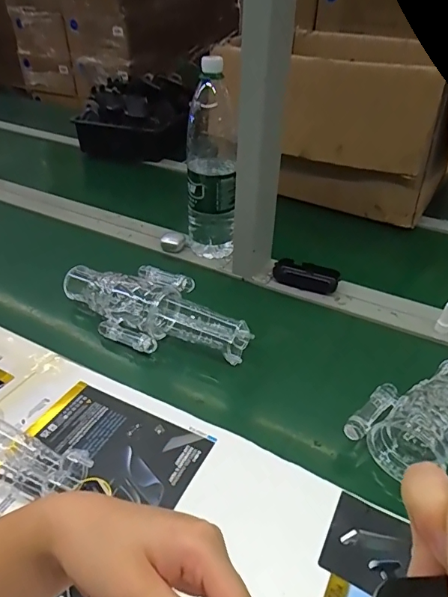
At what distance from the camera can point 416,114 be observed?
765 mm

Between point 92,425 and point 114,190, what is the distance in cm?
100.1

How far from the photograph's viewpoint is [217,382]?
601mm

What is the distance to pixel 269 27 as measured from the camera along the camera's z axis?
20.66 inches

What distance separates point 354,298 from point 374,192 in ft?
0.940

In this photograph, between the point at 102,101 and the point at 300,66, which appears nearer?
the point at 300,66

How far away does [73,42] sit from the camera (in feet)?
6.612

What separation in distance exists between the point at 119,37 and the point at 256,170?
1.774 m

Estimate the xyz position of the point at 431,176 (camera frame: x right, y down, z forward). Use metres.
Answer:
(0.413, -0.242, 0.871)

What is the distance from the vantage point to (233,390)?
0.600 metres

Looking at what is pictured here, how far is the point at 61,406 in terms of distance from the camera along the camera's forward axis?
1.729ft

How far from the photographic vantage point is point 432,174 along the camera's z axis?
0.868m

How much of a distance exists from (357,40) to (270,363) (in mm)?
872

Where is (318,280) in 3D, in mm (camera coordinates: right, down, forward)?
(161, -30, 744)

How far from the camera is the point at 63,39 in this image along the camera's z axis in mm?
2087

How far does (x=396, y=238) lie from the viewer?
92.6 cm

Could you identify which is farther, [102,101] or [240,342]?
[102,101]

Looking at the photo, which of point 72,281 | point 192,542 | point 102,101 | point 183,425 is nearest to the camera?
point 192,542

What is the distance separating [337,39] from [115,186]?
72.6 cm

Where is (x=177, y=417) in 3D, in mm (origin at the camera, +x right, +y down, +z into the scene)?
(-54, 137, 507)

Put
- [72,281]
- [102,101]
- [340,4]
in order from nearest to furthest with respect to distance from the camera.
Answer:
[72,281] → [102,101] → [340,4]

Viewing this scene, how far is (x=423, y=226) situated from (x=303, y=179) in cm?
27.4

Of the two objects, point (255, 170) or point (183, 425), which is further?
point (255, 170)
